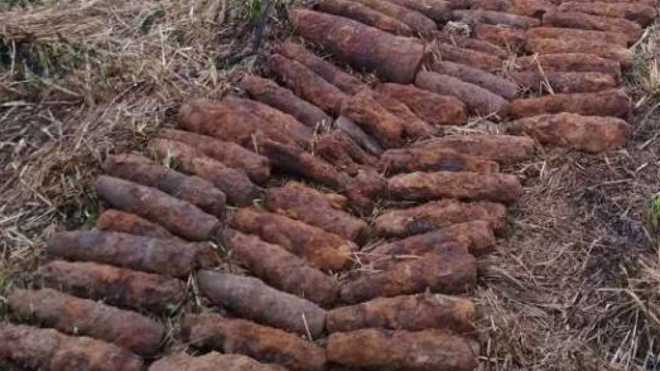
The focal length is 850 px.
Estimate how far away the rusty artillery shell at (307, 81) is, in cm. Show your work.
Opposite edges: (267, 61), (342, 106)
True span ≈ 37.5 cm
Span in pixels = sqrt((342 - 267)^2 + (106 - 61)^2) = 87 px
Depth = focal length * true span / span in pixels = 850 * 37.5 / 87 = 366.4 cm
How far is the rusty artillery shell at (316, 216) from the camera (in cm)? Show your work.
Opposite edges: (265, 191), (368, 232)
True span ≈ 41.0 cm
Span in pixels = sqrt((368 - 265)^2 + (232 - 191)^2) = 111 px
Depth = focal length * true span / span in pixels = 850 * 41.0 / 111 = 314.0 cm
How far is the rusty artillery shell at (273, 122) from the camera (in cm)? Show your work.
Opposite edges: (224, 99), (312, 141)
True span ≈ 39.9 cm
Span in pixels = sqrt((312 - 224)^2 + (141 - 99)^2) = 98 px
Depth = focal length * true span / span in pixels = 850 * 39.9 / 98 = 346.1 cm
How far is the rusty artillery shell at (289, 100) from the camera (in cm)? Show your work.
Opposite edges: (241, 80), (330, 123)
True span ≈ 41.7 cm
Span in pixels = sqrt((330 - 241)^2 + (123 - 80)^2) = 99 px
Depth = focal length * true span / span in pixels = 850 * 41.7 / 99 = 358.0 cm
